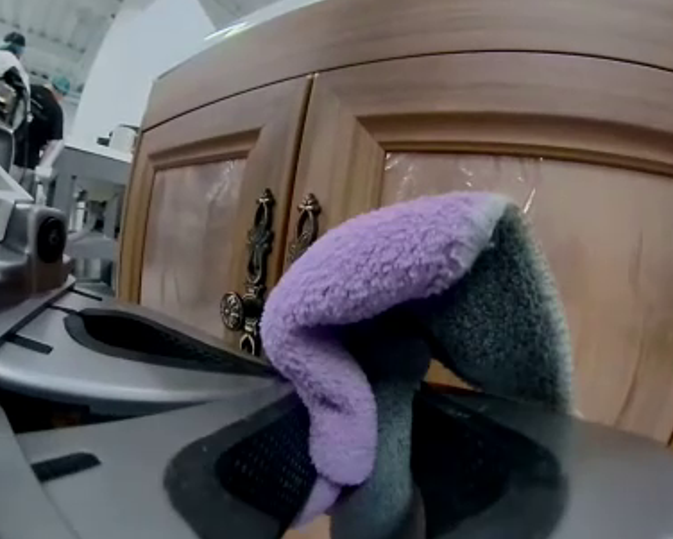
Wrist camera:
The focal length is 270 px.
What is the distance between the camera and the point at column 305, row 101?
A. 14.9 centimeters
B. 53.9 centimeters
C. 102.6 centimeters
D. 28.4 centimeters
A
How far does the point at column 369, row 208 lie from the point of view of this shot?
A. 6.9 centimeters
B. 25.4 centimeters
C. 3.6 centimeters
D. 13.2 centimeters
D
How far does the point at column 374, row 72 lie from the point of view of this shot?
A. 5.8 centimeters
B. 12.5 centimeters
B
